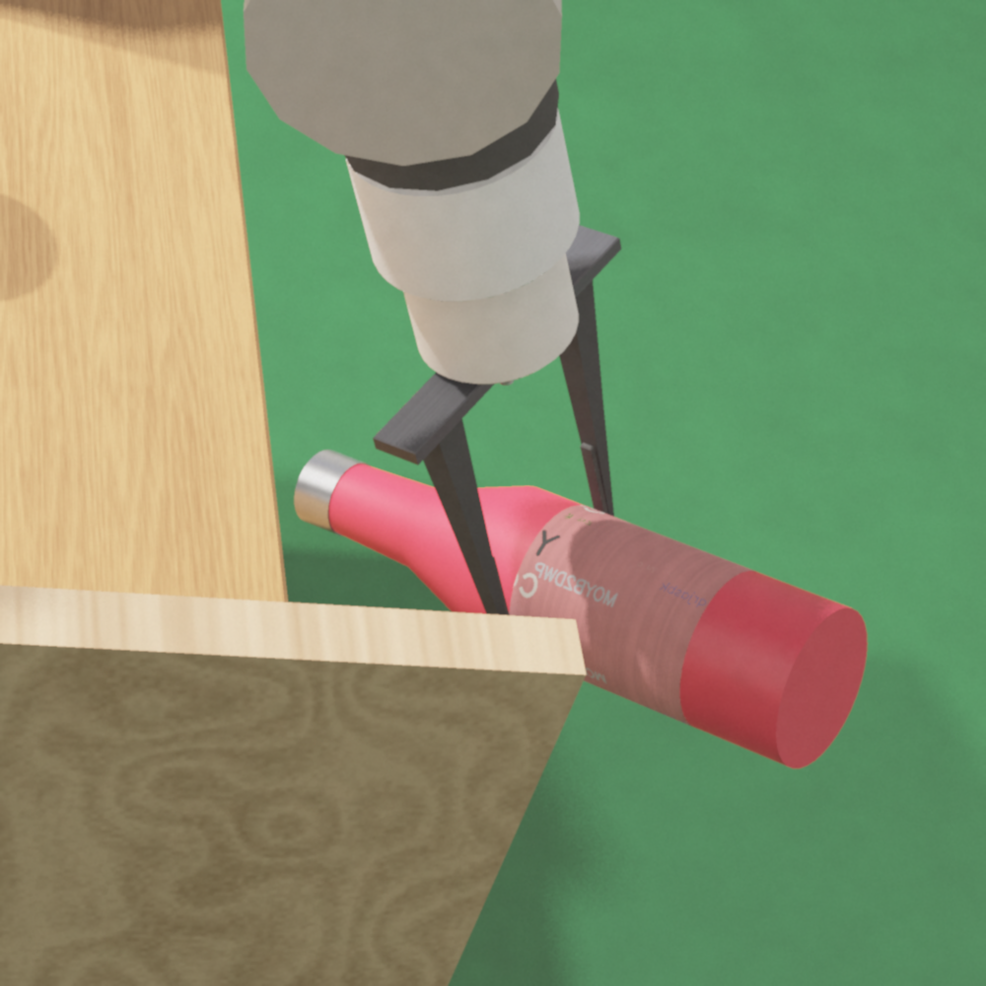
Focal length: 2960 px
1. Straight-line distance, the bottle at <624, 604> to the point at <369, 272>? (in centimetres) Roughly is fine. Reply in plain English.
The distance is about 125 centimeters.
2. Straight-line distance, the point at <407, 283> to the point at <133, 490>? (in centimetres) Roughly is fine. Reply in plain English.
The distance is about 27 centimeters.
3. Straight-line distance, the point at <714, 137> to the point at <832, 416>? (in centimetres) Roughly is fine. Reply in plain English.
The distance is about 32 centimeters.
